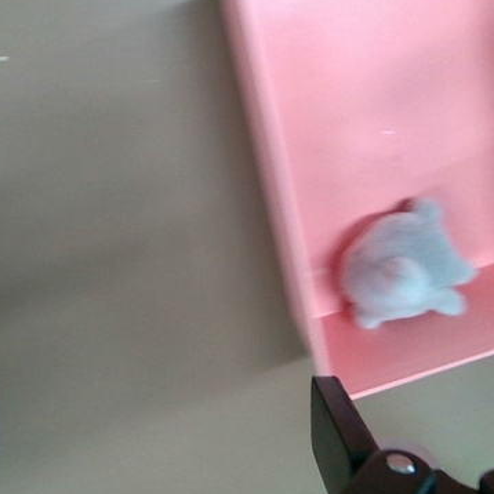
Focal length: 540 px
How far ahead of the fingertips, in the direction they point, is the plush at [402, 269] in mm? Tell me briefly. Roughly 235 millimetres ahead of the tips.
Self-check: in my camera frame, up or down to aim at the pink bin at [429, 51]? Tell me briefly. Nudge it up.
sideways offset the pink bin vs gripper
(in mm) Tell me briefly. Around 208 millimetres to the right.
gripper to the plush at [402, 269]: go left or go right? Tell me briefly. Right.
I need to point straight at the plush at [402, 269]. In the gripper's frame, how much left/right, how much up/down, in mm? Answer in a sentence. The gripper should go 174 millimetres to the right and 26 millimetres down.
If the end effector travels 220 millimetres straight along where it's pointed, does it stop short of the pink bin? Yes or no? Yes.
